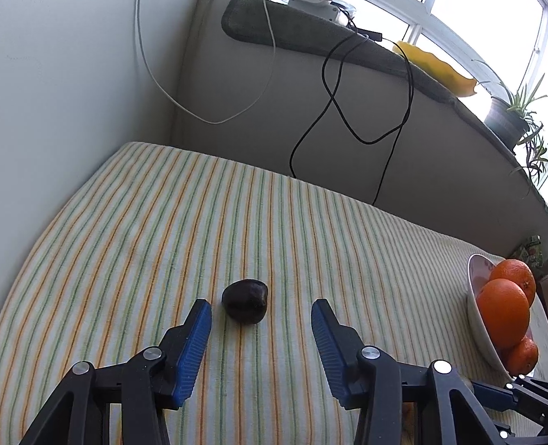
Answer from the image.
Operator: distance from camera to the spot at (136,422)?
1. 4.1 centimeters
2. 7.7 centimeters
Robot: 1
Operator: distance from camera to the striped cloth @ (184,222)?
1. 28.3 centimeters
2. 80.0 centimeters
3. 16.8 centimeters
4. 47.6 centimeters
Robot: 3
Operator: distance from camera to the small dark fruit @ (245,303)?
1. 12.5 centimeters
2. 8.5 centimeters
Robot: 1
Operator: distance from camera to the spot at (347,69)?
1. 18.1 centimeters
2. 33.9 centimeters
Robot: 2
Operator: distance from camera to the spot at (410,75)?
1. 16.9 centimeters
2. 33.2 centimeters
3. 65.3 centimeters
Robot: 2
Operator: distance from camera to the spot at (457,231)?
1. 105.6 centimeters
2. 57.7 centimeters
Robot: 2
